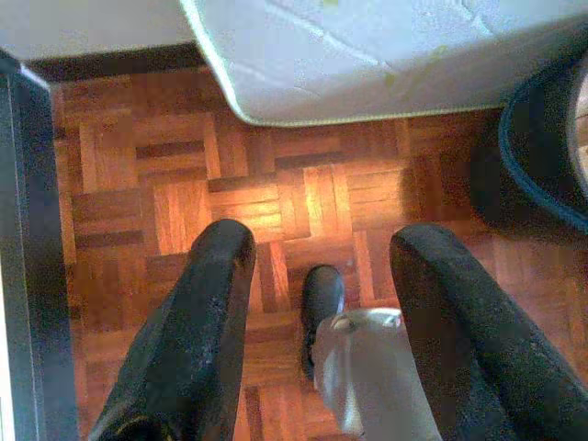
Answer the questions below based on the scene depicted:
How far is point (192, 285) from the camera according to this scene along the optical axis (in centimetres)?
7.0

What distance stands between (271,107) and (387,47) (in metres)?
0.192

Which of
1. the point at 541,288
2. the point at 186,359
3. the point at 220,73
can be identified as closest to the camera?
the point at 186,359

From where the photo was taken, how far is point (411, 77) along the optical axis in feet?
1.580

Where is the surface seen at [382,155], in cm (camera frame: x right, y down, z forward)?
(15.6, -11.5, 65.8)

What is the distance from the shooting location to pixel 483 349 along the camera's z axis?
6.1 cm

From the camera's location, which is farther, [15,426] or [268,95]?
[15,426]

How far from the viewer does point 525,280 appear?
66.3cm

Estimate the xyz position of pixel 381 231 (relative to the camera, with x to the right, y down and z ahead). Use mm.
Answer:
(154, 21, 659)

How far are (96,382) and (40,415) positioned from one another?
0.088 m

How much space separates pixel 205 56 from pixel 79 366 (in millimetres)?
572

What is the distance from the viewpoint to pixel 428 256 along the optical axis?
0.083 metres

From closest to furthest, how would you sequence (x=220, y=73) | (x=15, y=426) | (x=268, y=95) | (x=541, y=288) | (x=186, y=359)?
1. (x=186, y=359)
2. (x=220, y=73)
3. (x=268, y=95)
4. (x=15, y=426)
5. (x=541, y=288)

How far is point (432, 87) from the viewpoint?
0.530 m

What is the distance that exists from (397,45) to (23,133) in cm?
61.5

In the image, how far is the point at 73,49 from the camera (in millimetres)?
547

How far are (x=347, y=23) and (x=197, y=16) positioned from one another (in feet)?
0.450

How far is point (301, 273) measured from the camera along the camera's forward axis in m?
0.657

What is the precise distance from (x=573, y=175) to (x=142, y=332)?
18.31 inches

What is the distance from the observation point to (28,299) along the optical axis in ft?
1.978

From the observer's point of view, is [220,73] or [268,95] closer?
[220,73]

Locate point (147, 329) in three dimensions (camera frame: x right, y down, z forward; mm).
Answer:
(-25, 19, 63)
